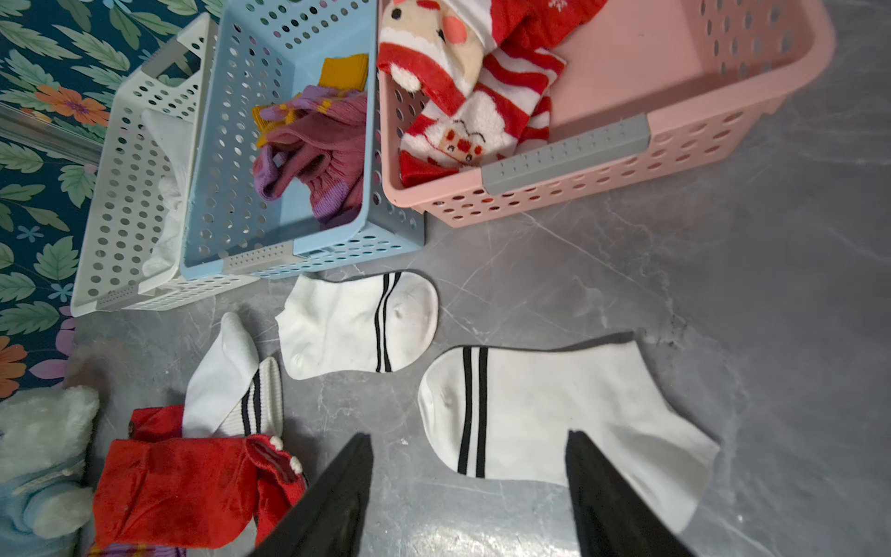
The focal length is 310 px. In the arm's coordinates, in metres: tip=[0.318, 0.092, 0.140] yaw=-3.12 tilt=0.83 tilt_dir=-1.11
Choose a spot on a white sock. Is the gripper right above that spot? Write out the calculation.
White sock: pixel (539, 395)
Going straight down, the gripper lands at: (544, 403)
Gap right in the picture ≈ -0.003 m
Gap up in the picture ≈ 0.004 m
Picture right, in the arm's axes = (cos(yaw), sin(yaw)) = (cos(-3.12), sin(-3.12)) = (-1.000, -0.022)
Picture up, in the arm's axes = (-sin(yaw), cos(yaw)) = (0.022, -1.000)
Move = gap right × picture right + gap up × picture up = -0.003 × (-1.000, -0.022) + 0.004 × (0.022, -1.000) = (0.003, -0.004) m
Target = tip + move = (0.318, 0.092) + (0.003, -0.004) = (0.321, 0.088) m
Length of the move = √(0.003² + (-0.004)²) = 0.005 m
Lined up (within 0.02 m)? 0.005 < 0.02, so yes
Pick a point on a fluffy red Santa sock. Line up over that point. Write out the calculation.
Fluffy red Santa sock: pixel (471, 138)
Going straight down, the gripper lands at: (544, 403)
Gap right in the picture ≈ -0.029 m
Gap up in the picture ≈ 0.165 m
Picture right, in the arm's axes = (cos(yaw), sin(yaw)) = (cos(-3.12), sin(-3.12)) = (-1.000, -0.022)
Picture up, in the arm's axes = (-sin(yaw), cos(yaw)) = (0.022, -1.000)
Move = gap right × picture right + gap up × picture up = -0.029 × (-1.000, -0.022) + 0.165 × (0.022, -1.000) = (0.033, -0.164) m
Target = tip + move = (0.318, 0.092) + (0.033, -0.164) = (0.351, -0.072) m
Length of the move = √(0.033² + (-0.164)²) = 0.167 m
Lined up already (within 0.02 m)? 0.167 ≥ 0.02, so no
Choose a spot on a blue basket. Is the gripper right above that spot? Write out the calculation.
Blue basket: pixel (248, 235)
Going straight down, the gripper lands at: (544, 403)
Gap right in the picture ≈ -0.284 m
Gap up in the picture ≈ 0.140 m
Picture right, in the arm's axes = (cos(yaw), sin(yaw)) = (cos(-3.12), sin(-3.12)) = (-1.000, -0.022)
Picture up, in the arm's axes = (-sin(yaw), cos(yaw)) = (0.022, -1.000)
Move = gap right × picture right + gap up × picture up = -0.284 × (-1.000, -0.022) + 0.140 × (0.022, -1.000) = (0.287, -0.134) m
Target = tip + move = (0.318, 0.092) + (0.287, -0.134) = (0.605, -0.042) m
Length of the move = √(0.287² + (-0.134)²) = 0.317 m
Lined up (within 0.02 m)? 0.317 ≥ 0.02, so no
